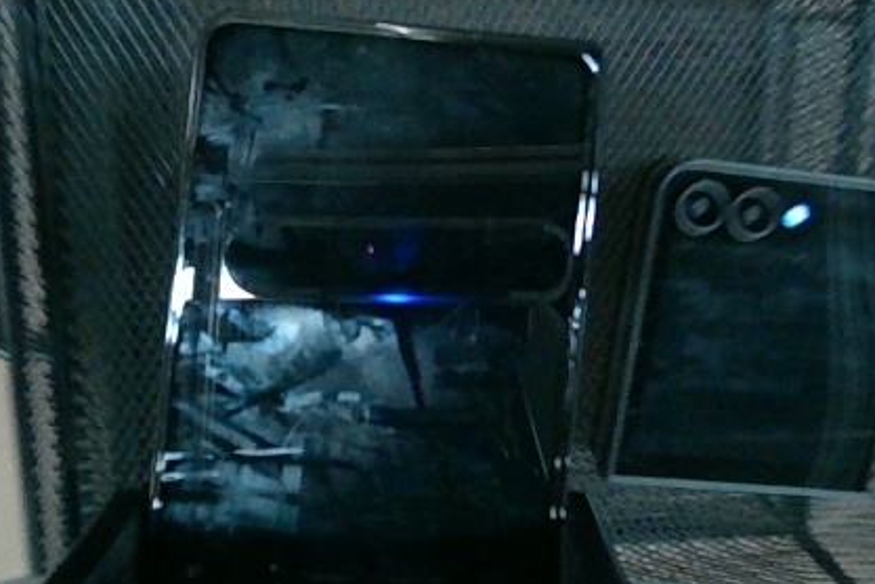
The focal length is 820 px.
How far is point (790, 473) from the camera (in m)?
0.205
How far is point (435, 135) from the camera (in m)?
0.142
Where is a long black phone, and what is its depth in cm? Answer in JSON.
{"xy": [376, 332], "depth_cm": 14.0}
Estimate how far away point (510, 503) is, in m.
0.138
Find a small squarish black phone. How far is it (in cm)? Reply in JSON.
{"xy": [762, 332], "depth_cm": 19.7}
